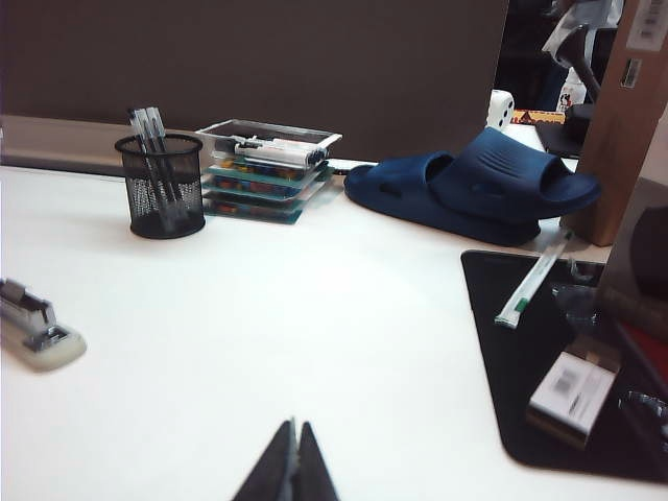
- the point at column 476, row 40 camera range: 0.663 m
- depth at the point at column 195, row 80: 0.748 m
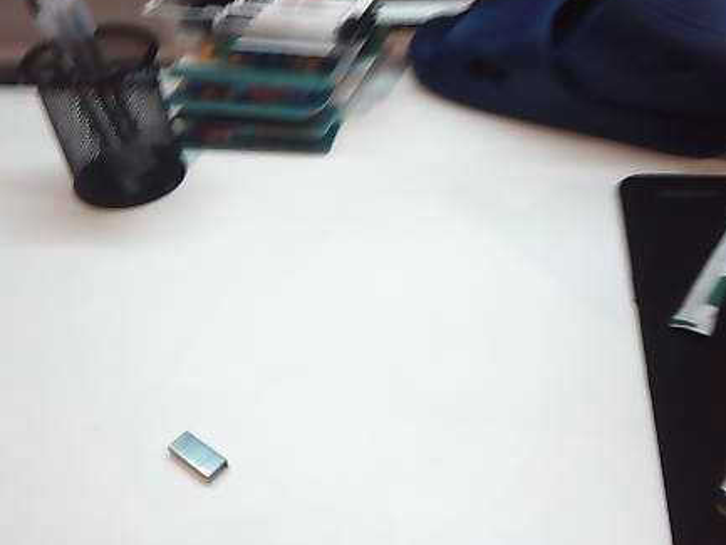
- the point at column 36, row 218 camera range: 0.533 m
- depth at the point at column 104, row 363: 0.420 m
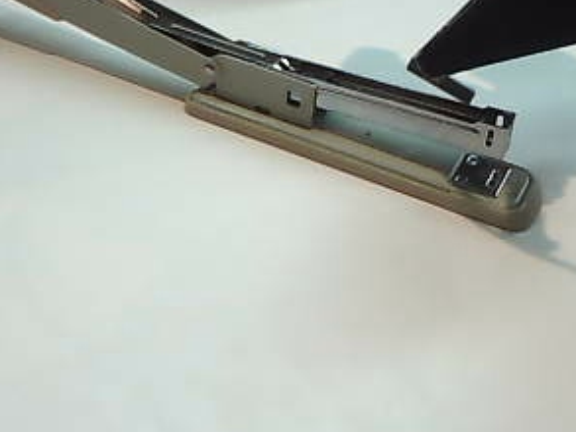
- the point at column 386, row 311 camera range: 0.313 m
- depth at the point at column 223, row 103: 0.398 m
